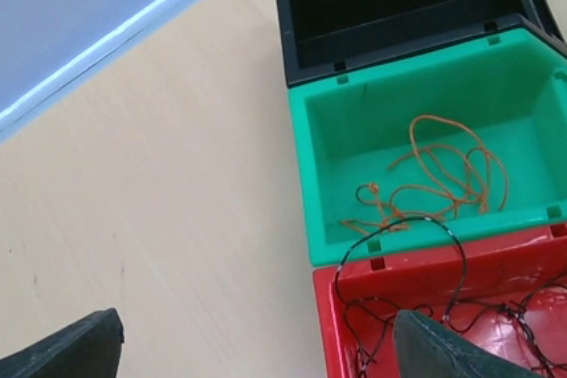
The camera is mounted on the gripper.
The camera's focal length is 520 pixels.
tcp to the plain green bin at (504, 84) along the approach axis, how far
20.1 centimeters or so.
how far the glossy red bin at (509, 265) from gripper fingers
Estimated at 16.9 centimeters.
Distance from the jaw tips to the black bin at (362, 3) along the approach axis?
The black bin at (362, 3) is 32.0 centimeters ahead.
